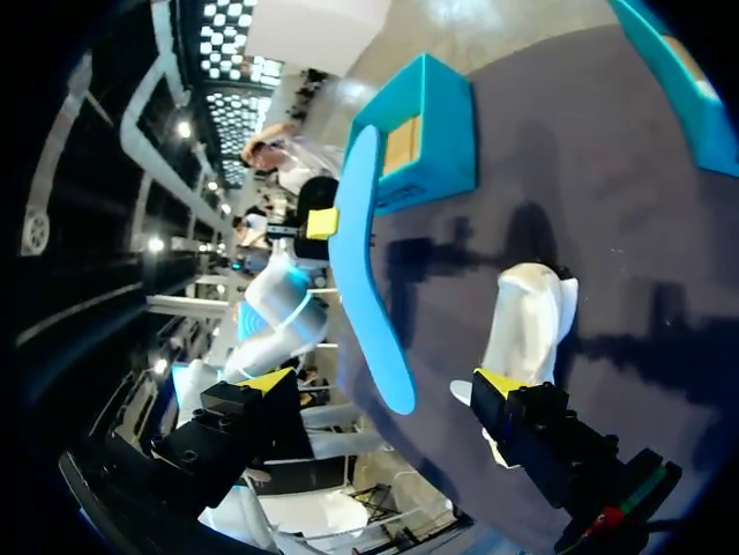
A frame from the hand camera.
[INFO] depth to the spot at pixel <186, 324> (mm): 4841
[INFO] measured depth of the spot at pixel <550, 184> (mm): 281
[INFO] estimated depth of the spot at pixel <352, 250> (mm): 180
